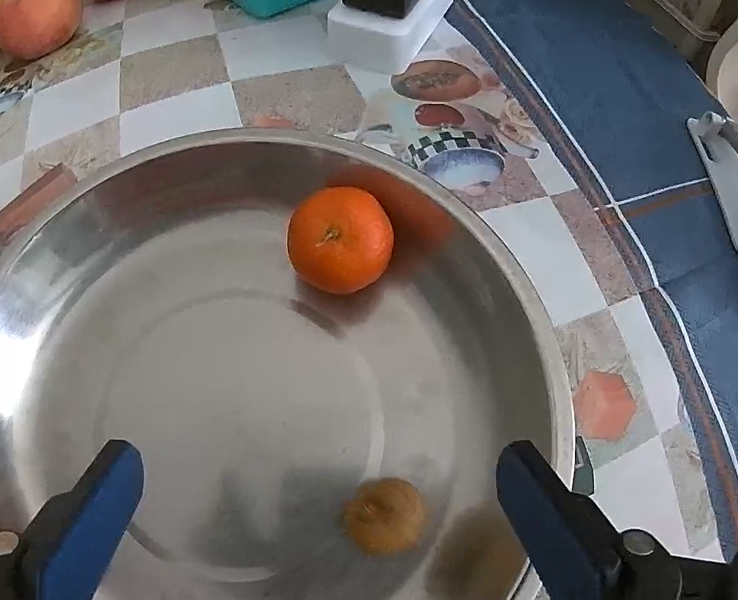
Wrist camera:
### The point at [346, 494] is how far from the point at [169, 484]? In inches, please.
2.6 inches

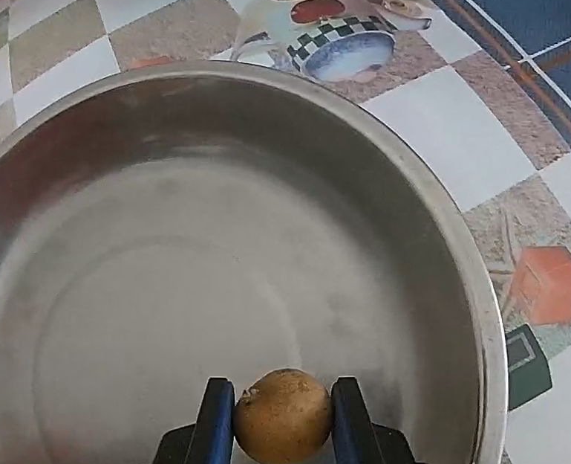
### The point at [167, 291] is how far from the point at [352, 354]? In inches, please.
2.9 inches

